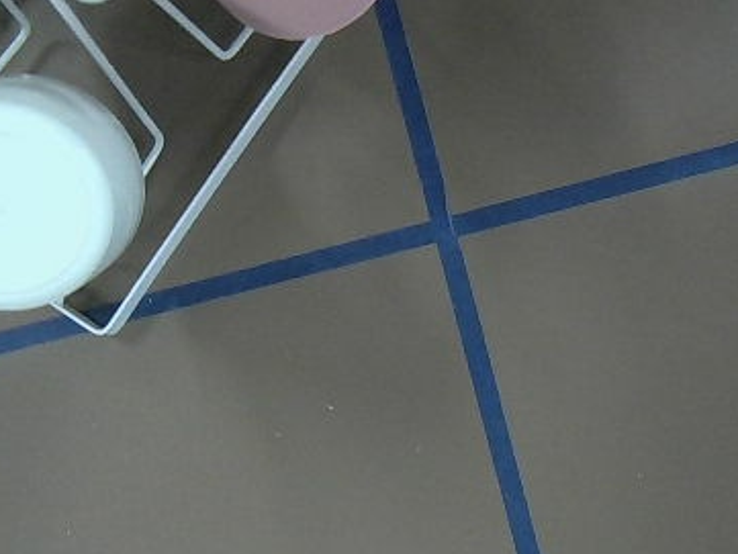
Distance of the surface at (679,45) from the lens?
421 mm
farther from camera: the surface at (58,227) than the surface at (203,440)? Reply YES or NO.
NO
please estimate depth for the surface at (107,460)
414 mm
